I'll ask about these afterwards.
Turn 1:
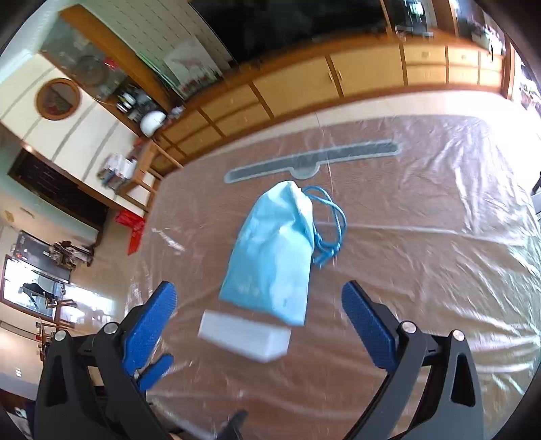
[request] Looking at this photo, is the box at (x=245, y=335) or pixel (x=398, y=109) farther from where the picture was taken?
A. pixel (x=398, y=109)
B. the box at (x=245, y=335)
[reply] A
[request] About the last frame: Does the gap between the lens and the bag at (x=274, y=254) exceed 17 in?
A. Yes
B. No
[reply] B
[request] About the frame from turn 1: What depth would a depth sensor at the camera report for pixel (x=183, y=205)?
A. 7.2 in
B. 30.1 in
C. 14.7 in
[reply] C
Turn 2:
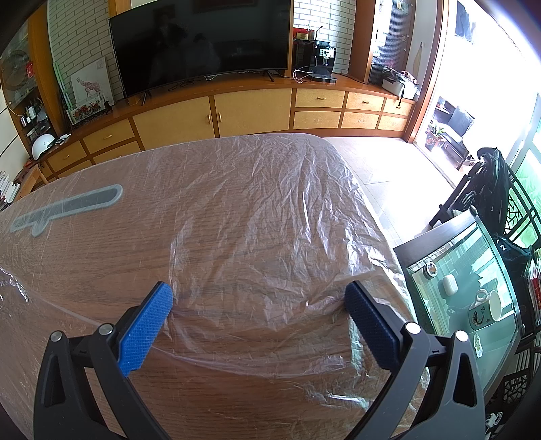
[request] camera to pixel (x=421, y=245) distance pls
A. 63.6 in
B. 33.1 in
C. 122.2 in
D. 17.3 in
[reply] D
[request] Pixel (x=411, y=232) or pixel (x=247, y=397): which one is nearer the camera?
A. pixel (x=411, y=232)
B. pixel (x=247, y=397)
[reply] B
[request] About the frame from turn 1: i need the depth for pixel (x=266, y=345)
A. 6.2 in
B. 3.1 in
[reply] A
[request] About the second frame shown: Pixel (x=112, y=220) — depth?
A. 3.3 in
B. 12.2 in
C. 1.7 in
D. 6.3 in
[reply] D
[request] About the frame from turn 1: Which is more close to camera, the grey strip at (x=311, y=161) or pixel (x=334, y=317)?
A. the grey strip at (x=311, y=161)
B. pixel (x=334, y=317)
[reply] B
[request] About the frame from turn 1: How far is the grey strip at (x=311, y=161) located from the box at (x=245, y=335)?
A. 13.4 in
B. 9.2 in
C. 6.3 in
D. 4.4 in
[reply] B
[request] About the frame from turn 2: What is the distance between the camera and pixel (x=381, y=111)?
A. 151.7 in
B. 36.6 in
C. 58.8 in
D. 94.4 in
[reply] C
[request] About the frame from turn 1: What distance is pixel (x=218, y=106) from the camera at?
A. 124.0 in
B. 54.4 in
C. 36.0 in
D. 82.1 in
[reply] B
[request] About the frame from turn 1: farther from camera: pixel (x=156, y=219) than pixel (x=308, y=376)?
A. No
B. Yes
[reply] B
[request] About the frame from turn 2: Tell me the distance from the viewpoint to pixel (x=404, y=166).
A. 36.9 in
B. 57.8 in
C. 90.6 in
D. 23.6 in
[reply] B
